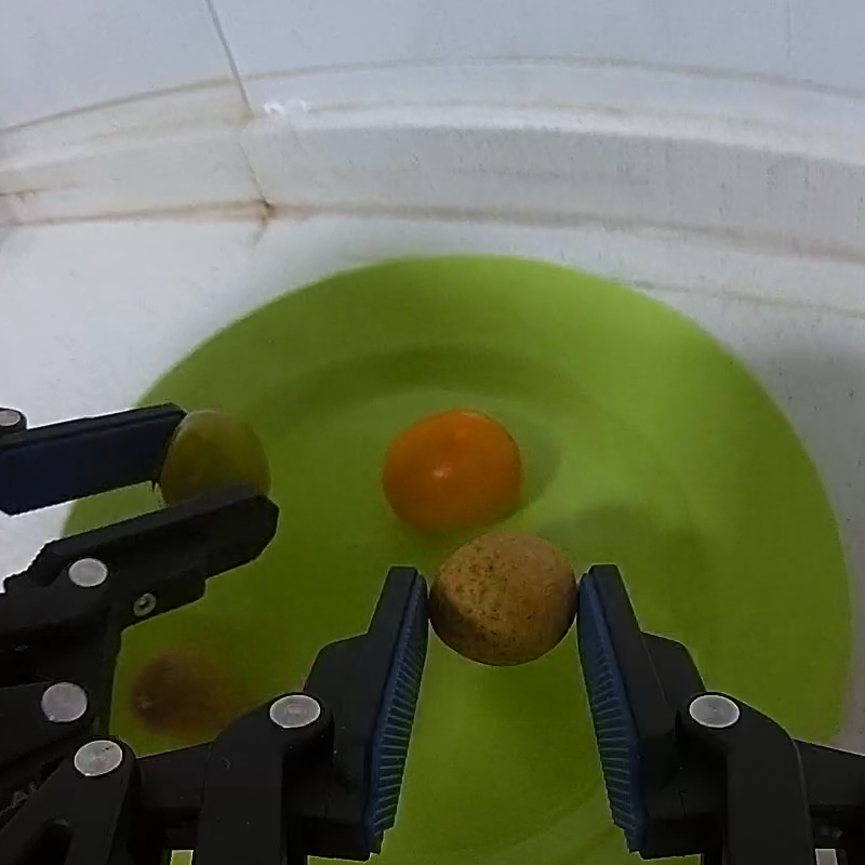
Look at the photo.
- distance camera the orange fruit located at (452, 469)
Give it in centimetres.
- 15.6 cm
